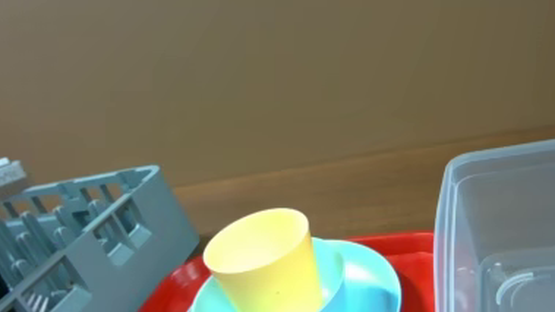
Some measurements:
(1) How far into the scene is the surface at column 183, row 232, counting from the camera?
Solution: Its depth is about 536 mm.
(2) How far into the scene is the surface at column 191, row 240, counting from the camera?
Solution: Its depth is about 544 mm.
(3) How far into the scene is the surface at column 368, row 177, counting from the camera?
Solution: Its depth is about 577 mm.
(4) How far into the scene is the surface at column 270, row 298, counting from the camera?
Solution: Its depth is about 316 mm.
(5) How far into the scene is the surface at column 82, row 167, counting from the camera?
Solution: Its depth is about 807 mm.
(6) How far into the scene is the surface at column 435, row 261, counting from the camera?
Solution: Its depth is about 232 mm.
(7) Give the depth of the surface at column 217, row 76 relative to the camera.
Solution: Approximately 658 mm.
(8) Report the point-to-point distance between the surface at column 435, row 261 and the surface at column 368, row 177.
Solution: Around 347 mm.
